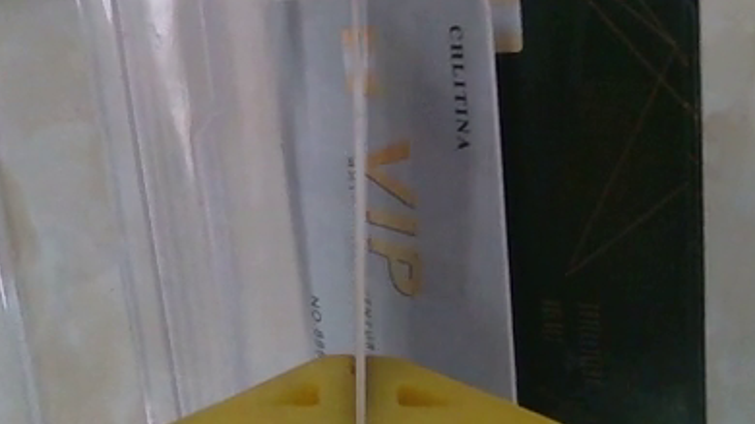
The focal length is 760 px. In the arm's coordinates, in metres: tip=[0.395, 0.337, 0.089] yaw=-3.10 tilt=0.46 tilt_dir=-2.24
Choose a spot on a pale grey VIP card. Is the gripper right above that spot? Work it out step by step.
Pale grey VIP card: at (411, 200)
Where the gripper would land: (242, 240)
Gap right in the image ≈ 0.018 m
Gap up in the image ≈ 0.018 m
Image right, in the arm's axes = (cos(yaw), sin(yaw)) = (cos(-3.10), sin(-3.10)) = (-0.999, -0.042)
Image up, in the arm's axes = (-sin(yaw), cos(yaw)) = (0.042, -0.999)
Move = gap right × image right + gap up × image up = 0.018 × (-0.999, -0.042) + 0.018 × (0.042, -0.999) = (-0.017, -0.019) m
New position = tip + move = (0.395, 0.337) + (-0.017, -0.019) = (0.378, 0.318) m
Distance to move = √((-0.017)² + (-0.019)²) = 0.025 m
Lined up (within 0.02 m)? 0.025 ≥ 0.02, so no
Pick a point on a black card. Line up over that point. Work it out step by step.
Black card: at (610, 200)
Where the gripper would land: (242, 240)
Gap right in the image ≈ 0.047 m
Gap up in the image ≈ 0.019 m
Image right, in the arm's axes = (cos(yaw), sin(yaw)) = (cos(-3.10), sin(-3.10)) = (-0.999, -0.042)
Image up, in the arm's axes = (-sin(yaw), cos(yaw)) = (0.042, -0.999)
Move = gap right × image right + gap up × image up = 0.047 × (-0.999, -0.042) + 0.019 × (0.042, -0.999) = (-0.046, -0.021) m
New position = tip + move = (0.395, 0.337) + (-0.046, -0.021) = (0.349, 0.316) m
Distance to move = √((-0.046)² + (-0.021)²) = 0.051 m
Already lined up (within 0.02 m)? 0.051 ≥ 0.02, so no
